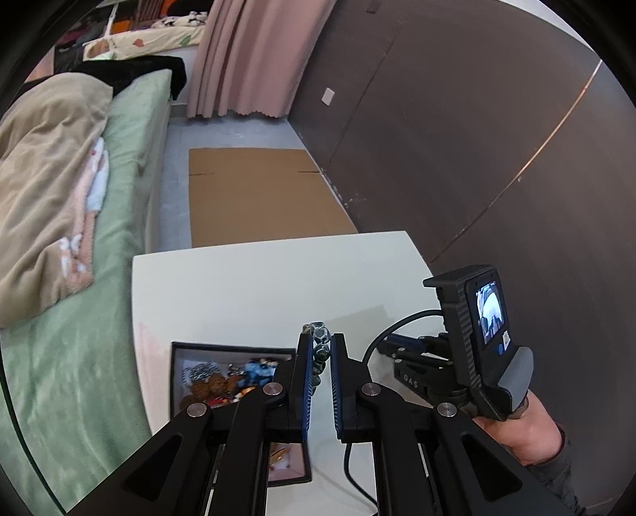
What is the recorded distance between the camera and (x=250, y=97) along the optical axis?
1.288 meters

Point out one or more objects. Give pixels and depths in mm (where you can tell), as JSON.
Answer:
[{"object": "black square tray", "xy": [234, 350], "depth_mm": 181}, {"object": "knobbly dark bead bracelet", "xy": [321, 351]}]

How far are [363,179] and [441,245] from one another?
0.469 metres

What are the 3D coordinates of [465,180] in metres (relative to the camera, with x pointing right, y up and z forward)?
(0.443, 0.245, 0.628)

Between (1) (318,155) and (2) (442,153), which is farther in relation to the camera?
(1) (318,155)

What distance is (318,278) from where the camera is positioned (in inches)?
12.55

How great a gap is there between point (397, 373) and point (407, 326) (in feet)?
0.403

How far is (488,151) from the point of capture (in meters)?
0.537

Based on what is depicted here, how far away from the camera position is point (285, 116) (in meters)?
1.599

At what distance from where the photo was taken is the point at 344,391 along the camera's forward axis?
77 millimetres

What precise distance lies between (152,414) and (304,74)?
178.8 cm

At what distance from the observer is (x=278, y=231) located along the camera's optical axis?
0.945m

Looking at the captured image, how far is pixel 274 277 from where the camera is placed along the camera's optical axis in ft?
0.975

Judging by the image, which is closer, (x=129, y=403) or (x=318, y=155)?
(x=129, y=403)

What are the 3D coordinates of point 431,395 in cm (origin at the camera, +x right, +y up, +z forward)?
(9.5, -11.3, 16.6)

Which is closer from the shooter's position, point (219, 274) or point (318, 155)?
point (219, 274)

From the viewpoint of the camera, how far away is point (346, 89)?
102.0 cm

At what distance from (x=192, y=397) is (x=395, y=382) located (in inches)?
9.00
